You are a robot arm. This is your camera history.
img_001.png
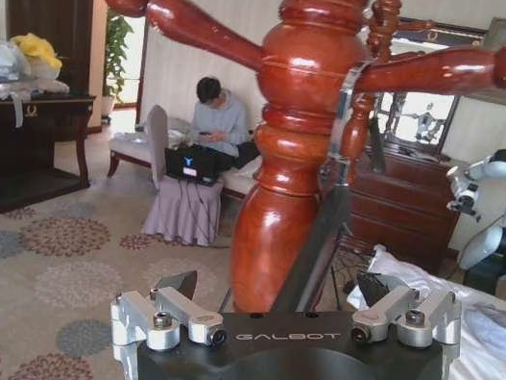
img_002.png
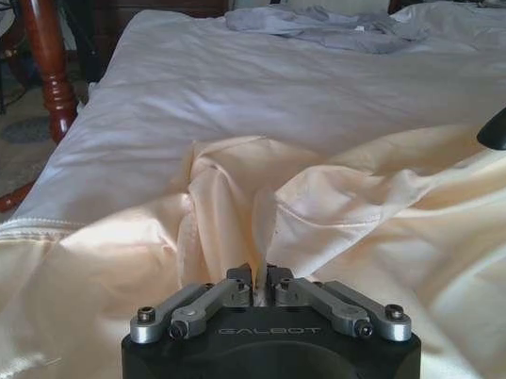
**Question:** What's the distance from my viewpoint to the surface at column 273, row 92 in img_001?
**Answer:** Roughly 0.30 m.

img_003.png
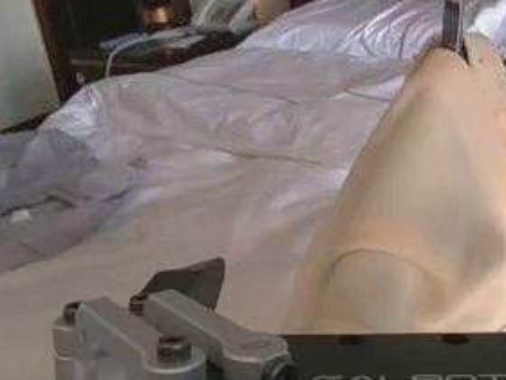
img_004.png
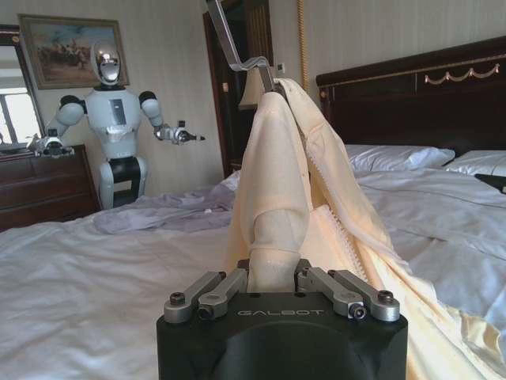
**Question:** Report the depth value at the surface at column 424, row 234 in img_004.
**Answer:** Looks like 0.85 m.

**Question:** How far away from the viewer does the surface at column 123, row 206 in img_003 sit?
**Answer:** The depth is 1.13 m.

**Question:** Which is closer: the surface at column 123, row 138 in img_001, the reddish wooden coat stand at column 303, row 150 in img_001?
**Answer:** I'd say the reddish wooden coat stand at column 303, row 150 in img_001.

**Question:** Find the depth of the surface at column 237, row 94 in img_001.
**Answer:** That's 3.73 m.

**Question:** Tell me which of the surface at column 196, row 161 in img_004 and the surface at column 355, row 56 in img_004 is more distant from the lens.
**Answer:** It's the surface at column 196, row 161 in img_004.

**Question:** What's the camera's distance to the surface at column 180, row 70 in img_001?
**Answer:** Maybe 3.90 m.

